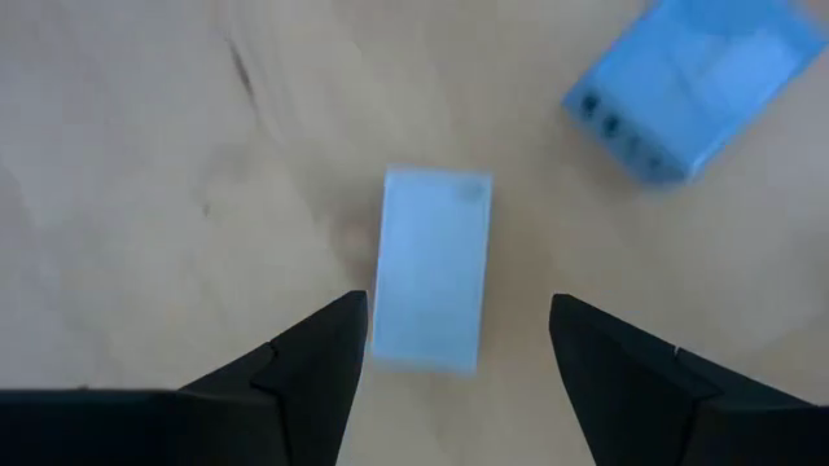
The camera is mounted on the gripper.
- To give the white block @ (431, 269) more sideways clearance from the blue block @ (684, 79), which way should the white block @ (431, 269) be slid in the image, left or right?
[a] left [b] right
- [a] left
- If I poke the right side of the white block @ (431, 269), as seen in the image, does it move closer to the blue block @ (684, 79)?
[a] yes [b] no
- [b] no
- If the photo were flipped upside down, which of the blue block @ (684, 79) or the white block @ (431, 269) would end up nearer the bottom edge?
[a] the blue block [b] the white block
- [a] the blue block
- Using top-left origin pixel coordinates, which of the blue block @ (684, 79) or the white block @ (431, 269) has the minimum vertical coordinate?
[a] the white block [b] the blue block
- [b] the blue block
